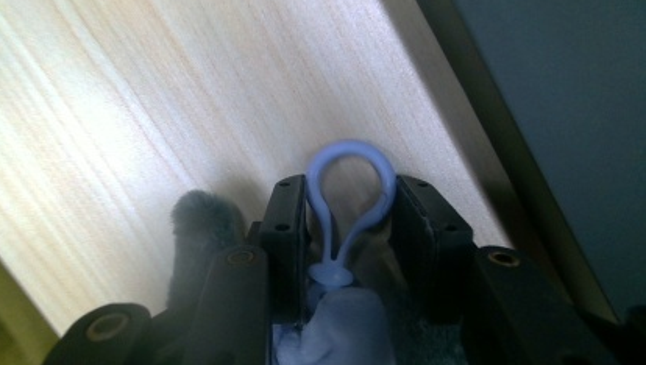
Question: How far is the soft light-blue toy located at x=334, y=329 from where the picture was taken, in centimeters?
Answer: Around 7.9 centimeters

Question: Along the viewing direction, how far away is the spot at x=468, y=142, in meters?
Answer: Around 0.104 meters

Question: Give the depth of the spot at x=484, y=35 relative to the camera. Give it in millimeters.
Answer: Around 97 millimeters

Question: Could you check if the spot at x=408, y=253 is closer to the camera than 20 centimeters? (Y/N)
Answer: Y

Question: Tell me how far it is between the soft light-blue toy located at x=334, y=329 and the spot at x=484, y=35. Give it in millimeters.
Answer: Around 90 millimeters

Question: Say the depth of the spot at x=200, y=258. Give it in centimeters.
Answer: Around 10.8 centimeters

